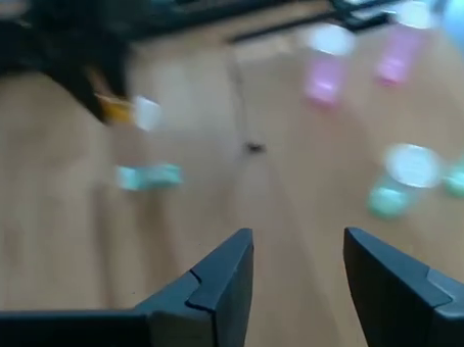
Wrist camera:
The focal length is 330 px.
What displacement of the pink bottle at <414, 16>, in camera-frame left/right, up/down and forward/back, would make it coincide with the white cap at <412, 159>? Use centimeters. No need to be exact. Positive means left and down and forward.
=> [2, 10, -5]
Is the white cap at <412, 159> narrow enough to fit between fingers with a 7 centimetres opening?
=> yes
